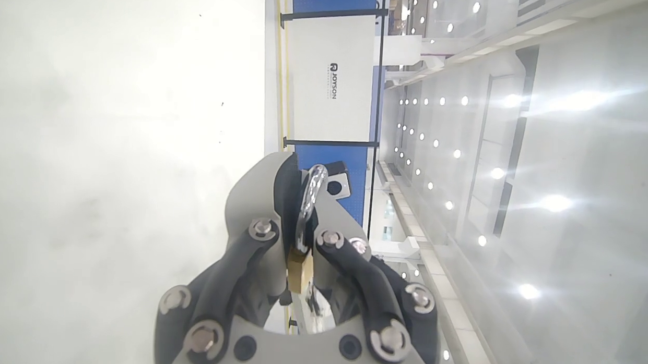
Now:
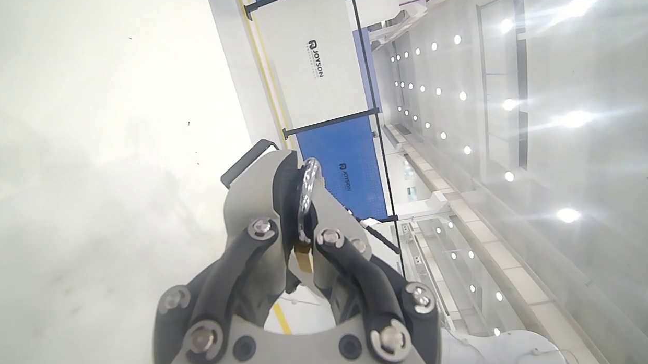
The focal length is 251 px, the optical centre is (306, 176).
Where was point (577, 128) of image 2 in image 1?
[555, 211]
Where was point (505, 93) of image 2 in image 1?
[496, 162]
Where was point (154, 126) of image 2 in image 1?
[194, 98]
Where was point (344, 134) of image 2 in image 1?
[340, 159]
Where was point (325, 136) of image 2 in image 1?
[322, 155]
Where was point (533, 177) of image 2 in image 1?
[504, 247]
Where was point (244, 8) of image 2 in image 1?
[280, 15]
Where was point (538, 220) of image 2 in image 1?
[499, 289]
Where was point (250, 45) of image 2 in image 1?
[275, 51]
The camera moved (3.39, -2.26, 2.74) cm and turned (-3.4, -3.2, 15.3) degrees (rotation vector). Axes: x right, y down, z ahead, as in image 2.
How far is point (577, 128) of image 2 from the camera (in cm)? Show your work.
Match in image 1: (555, 211)
Lens distortion: too large to triangulate
Estimated depth ≈ 317.8 cm
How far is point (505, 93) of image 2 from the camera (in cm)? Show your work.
Match in image 1: (496, 162)
Lens distortion: too large to triangulate
Estimated depth ≈ 441.6 cm
